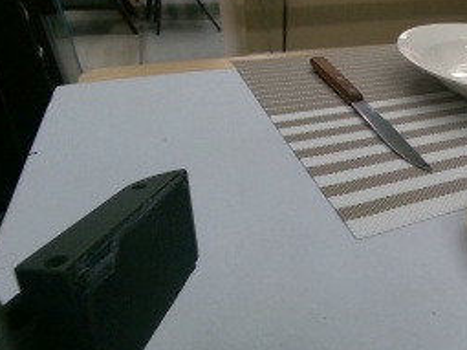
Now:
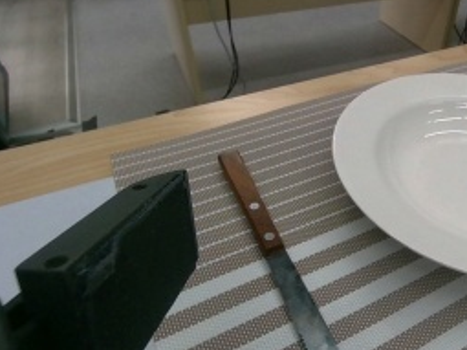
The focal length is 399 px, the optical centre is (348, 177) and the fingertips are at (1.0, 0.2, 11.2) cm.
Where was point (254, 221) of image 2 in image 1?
[340, 84]
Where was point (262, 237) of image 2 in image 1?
[347, 91]
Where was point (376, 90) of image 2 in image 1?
[423, 28]
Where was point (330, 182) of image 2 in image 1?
[394, 80]
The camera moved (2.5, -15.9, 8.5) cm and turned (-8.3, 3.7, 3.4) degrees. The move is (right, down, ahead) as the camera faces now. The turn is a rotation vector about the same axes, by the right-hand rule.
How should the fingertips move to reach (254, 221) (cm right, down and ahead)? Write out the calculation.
Same point in image 1: (340, 84)
Lens distortion: small
Corrected for the turn = (340, 84) rotated by (8.3, -3.7, -3.4) degrees = (306, 21)
Shift in y = 21 - 221 = -200 px
Pixels from centre = 21 - 177 = -156 px
Depth = (focal length × move down - pixels from centre × move ahead) / shift = (399 × (-15.9) - (-156) × 8.5) / (-200) = (-6344.1 - (-1326)) / (-200) = -5018.1 / (-200) = 25.1 cm
Right of the camera = (x - centre x) × depth / focal length = (254 - 348) × 25.1 / 399 = -5.9 cm
Down from the camera = (y - centre y) × depth / focal length = (221 - 177) × 25.1 / 399 = 2.8 cm
From the fingertips = (right, down, depth) - fingertips = (-5.9, 2.8, 25.1) - (1.0, 0.2, 11.2) = (-6.9, 2.6, 13.9) cm
Between the fingers? no
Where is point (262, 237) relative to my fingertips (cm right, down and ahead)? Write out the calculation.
Same point in image 1: (347, 91)
Lens distortion: small
Corrected for the turn = (347, 91) rotated by (8.3, -3.7, -3.4) degrees = (313, 29)
Shift in y = 29 - 237 = -208 px
Pixels from centre = 29 - 177 = -148 px
Depth = (focal length × move down - pixels from centre × move ahead) / shift = (399 × (-15.9) - (-148) × 8.5) / (-208) = (-6344.1 - (-1258)) / (-208) = -5086.1 / (-208) = 24.5 cm
Right of the camera = (x - centre x) × depth / focal length = (262 - 348) × 24.5 / 399 = -5.3 cm
Down from the camera = (y - centre y) × depth / focal length = (237 - 177) × 24.5 / 399 = 3.7 cm
From the fingertips = (right, down, depth) - fingertips = (-5.3, 3.7, 24.5) - (1.0, 0.2, 11.2) = (-6.3, 3.5, 13.3) cm
Between the fingers? no
